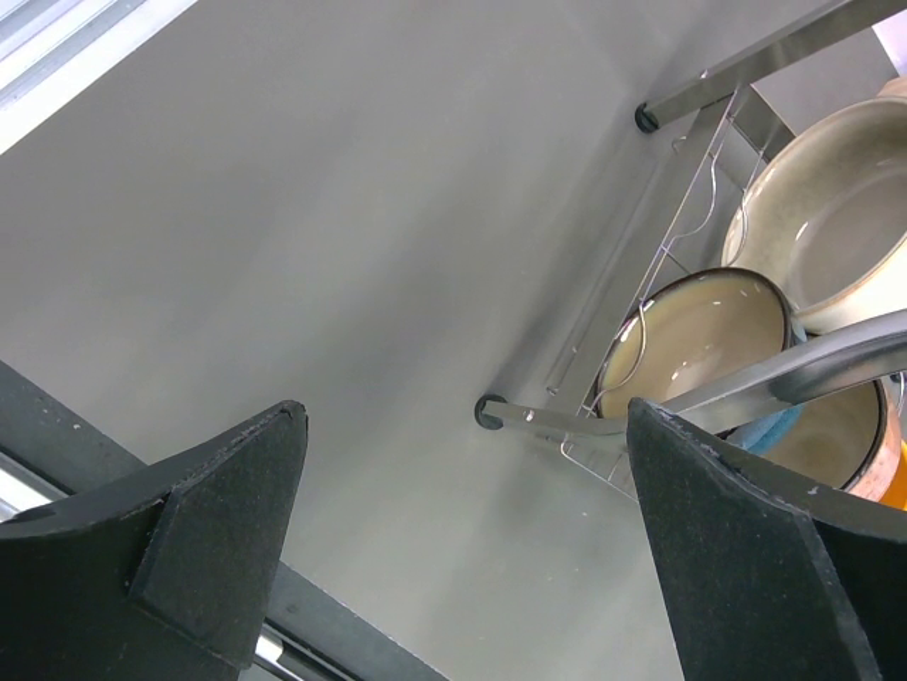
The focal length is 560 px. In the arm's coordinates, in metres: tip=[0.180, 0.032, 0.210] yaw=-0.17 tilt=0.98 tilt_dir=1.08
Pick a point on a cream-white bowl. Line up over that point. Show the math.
Cream-white bowl: at (826, 206)
Going straight down, the gripper lands at: (328, 387)
Error right in the picture ~ 0.312 m
Error up in the picture ~ 0.119 m
Picture right, in the arm's axes = (cos(yaw), sin(yaw)) = (cos(-0.17), sin(-0.17)) = (0.986, -0.169)
Picture up, in the arm's axes = (-sin(yaw), cos(yaw)) = (0.169, 0.986)
Move = error right * picture right + error up * picture up = 0.312 * (0.986, -0.169) + 0.119 * (0.169, 0.986) = (0.328, 0.065) m
New position = tip + move = (0.180, 0.032) + (0.328, 0.065) = (0.508, 0.097) m
Length of the move = sqrt(0.328**2 + 0.065**2) = 0.334 m
Lined up to begin with (within 0.02 m)? 0.334 >= 0.02, so no
